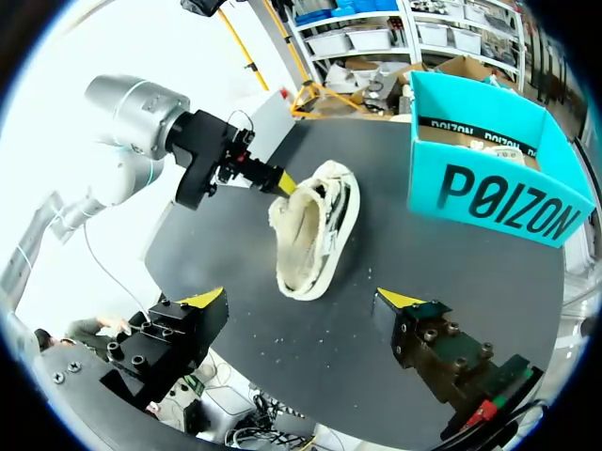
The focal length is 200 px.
How far back from the lens is point (407, 119)? No need to be exact. Answer: Estimated at 116cm.
What depth does the camera see point (381, 241) at? No need to be exact. Answer: 31cm.
Guess how far the insole located at (298, 225) is from the lens. No need to be exact. Answer: It's about 32cm away.
For point (394, 101) and point (359, 236), which is farther from the camera? Answer: I'd go with point (394, 101).
